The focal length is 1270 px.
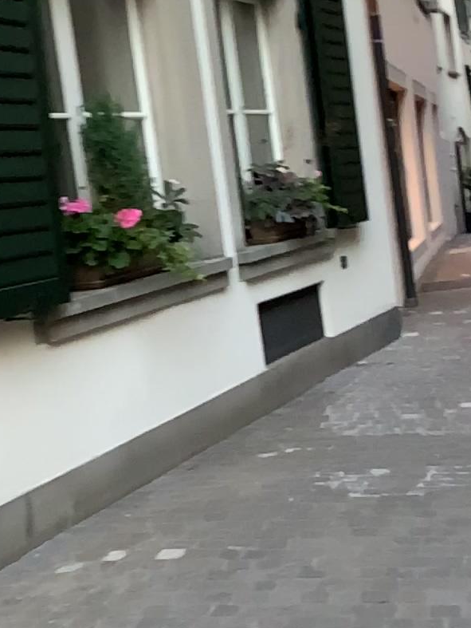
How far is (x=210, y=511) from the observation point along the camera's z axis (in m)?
4.86

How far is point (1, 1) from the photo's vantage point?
4665mm

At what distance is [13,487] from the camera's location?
4.73 metres

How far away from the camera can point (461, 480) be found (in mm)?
4932
